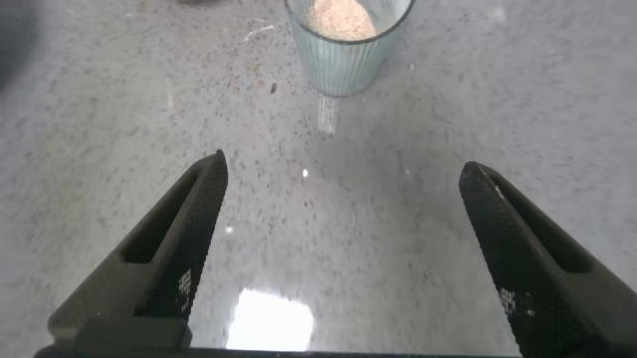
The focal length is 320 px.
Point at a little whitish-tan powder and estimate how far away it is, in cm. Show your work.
Pixel: (339, 18)
Endpoints: (309, 20), (370, 20)
Size in the image = 370 - 309 = 61 px
Physical size ≈ 5.9 cm
Distance from the camera = focal length * physical size / size in the image = 320 * 5.9 / 61 = 31.0 cm
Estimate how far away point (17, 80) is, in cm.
31.2
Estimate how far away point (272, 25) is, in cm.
31.2
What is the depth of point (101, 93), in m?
0.308
